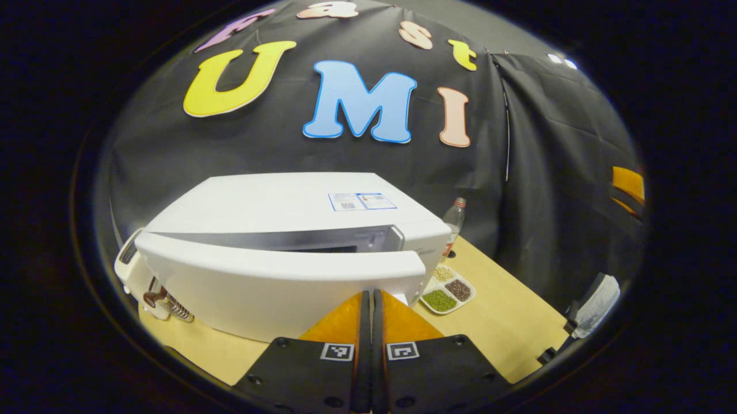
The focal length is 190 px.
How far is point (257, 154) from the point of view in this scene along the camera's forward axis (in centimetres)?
41.2

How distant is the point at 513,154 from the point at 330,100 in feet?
2.929

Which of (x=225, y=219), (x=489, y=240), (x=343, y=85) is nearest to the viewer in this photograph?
(x=225, y=219)

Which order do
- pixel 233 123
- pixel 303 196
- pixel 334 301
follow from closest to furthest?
pixel 334 301
pixel 303 196
pixel 233 123

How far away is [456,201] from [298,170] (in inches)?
18.06

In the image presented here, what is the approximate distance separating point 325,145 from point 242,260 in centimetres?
45.9

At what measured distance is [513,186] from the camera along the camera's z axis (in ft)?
2.392

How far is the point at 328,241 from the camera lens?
0.203m

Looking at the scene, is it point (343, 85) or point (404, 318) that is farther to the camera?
point (343, 85)

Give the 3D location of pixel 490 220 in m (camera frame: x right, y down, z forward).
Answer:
(0.659, 0.061, 0.848)

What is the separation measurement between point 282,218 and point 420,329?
18.9 centimetres

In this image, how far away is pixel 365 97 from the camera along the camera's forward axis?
18.32 inches

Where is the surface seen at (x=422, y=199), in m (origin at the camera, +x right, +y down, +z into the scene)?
(0.203, -0.050, 0.681)

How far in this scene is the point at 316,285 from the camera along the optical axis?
0.122m

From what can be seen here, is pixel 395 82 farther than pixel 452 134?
No

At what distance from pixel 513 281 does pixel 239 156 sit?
3.168 feet

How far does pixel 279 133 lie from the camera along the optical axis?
1.369ft

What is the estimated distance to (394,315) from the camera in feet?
0.321

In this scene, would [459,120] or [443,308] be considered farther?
[459,120]

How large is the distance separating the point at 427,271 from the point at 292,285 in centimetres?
20.2

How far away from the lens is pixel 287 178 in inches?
13.41

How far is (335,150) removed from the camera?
508mm

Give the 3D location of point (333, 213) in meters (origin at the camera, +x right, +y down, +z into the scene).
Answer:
(-0.045, 0.003, 0.228)
